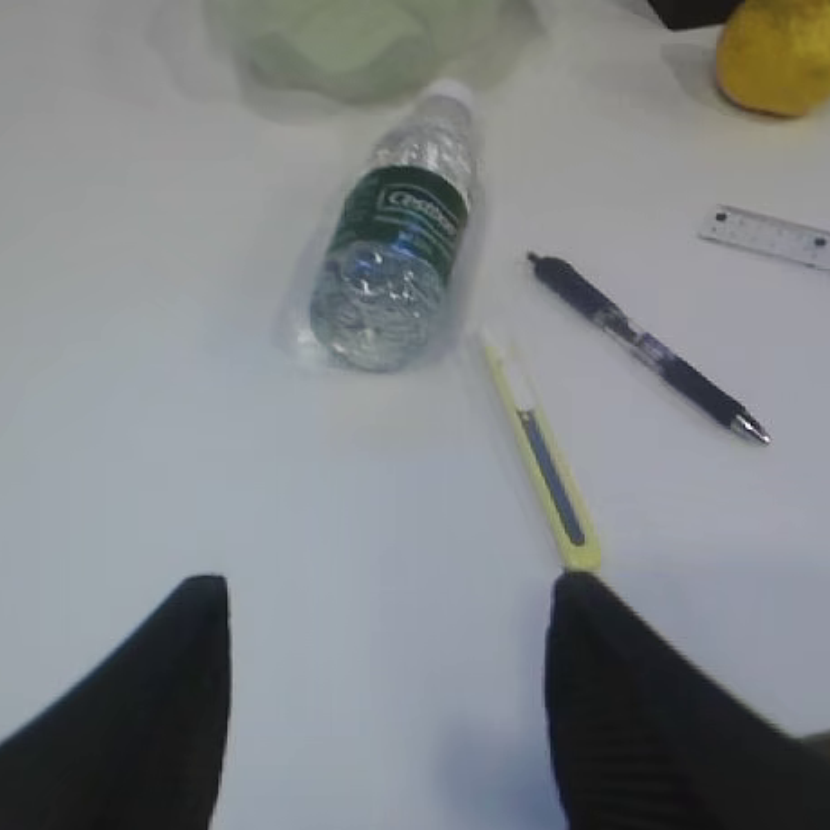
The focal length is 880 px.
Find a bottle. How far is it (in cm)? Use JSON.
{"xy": [379, 305], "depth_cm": 38.5}
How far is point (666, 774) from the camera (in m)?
0.08
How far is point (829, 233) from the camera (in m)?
0.46
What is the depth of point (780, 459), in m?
0.38
